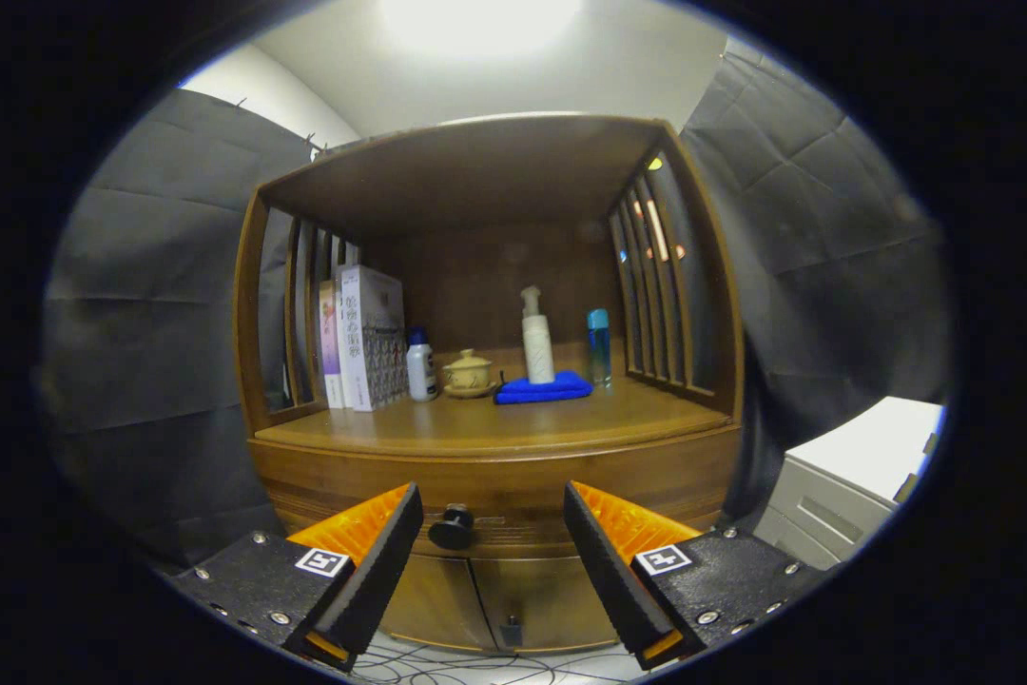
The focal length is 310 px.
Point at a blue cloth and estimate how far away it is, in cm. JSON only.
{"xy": [570, 386], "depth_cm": 43.1}
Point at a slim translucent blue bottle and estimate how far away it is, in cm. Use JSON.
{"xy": [599, 320], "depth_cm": 48.7}
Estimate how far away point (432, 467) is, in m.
0.26
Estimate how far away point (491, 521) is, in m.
0.26
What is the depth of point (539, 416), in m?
0.35
